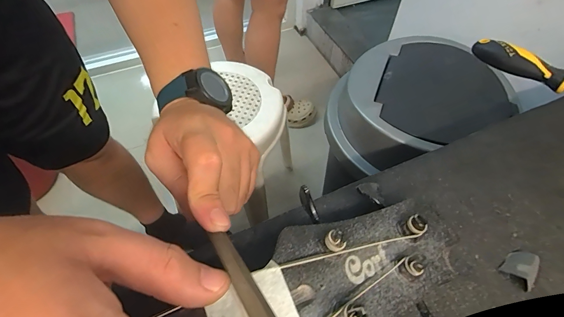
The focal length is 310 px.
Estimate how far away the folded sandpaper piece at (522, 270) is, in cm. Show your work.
Opposite edges: (502, 262), (534, 286)
Actual span ~ 3.0 cm
Apparent span = sqrt((534 - 502)**2 + (286 - 262)**2) = 40 px
Distance = focal length * actual span / apparent span = 310 * 3.0 / 40 = 23.2 cm
